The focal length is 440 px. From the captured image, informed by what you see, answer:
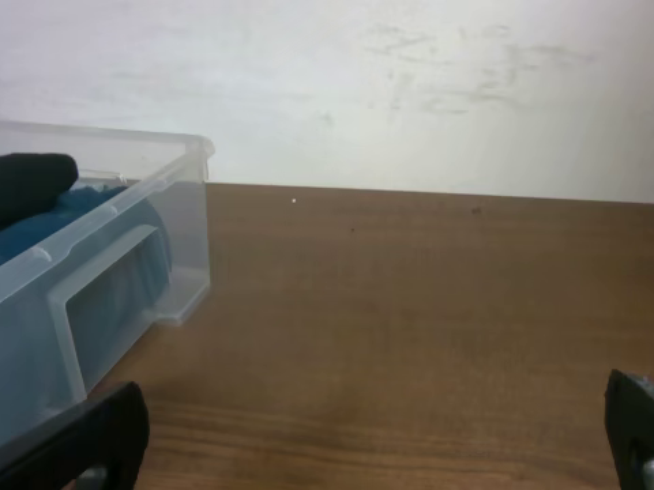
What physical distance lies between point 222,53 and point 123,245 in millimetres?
367

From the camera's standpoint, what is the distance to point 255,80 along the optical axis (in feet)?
1.889

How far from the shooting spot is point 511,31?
20.02 inches

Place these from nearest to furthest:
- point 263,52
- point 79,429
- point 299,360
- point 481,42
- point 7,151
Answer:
point 79,429 < point 299,360 < point 7,151 < point 481,42 < point 263,52

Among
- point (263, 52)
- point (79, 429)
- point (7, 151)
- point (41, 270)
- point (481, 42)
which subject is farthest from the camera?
point (263, 52)

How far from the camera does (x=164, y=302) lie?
0.369 meters

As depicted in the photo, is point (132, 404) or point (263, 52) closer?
point (132, 404)

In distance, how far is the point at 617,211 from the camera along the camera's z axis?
564 mm

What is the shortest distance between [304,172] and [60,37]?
1.155 feet

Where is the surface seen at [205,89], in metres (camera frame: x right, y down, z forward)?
(-0.159, -0.205, 0.591)

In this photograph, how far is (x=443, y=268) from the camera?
44.9cm

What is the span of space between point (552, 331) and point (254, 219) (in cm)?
35.2

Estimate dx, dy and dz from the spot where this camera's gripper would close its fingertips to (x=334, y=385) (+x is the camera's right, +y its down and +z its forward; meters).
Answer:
(0.000, 0.067, 0.224)

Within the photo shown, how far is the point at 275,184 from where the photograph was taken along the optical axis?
64.5 cm

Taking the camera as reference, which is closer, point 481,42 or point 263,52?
point 481,42

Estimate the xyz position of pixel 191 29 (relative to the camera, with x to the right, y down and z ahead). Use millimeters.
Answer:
(-167, -267, 555)

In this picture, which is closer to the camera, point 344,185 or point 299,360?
point 299,360

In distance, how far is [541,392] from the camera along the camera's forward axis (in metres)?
0.307

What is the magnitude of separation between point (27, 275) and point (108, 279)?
0.076m

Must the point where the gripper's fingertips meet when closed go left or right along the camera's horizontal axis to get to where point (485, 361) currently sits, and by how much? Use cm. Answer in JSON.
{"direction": "right", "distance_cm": 11.8}

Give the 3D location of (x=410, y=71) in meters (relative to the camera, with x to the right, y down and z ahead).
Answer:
(0.105, -0.217, 0.546)

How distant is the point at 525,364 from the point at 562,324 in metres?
0.068

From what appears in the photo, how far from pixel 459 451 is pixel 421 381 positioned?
5.9cm

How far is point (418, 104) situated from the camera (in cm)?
56.3

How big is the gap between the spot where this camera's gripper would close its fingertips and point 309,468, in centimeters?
19.7

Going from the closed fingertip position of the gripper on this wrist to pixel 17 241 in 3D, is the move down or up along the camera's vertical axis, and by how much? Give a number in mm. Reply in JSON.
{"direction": "up", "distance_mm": 36}

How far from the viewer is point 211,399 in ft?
1.022
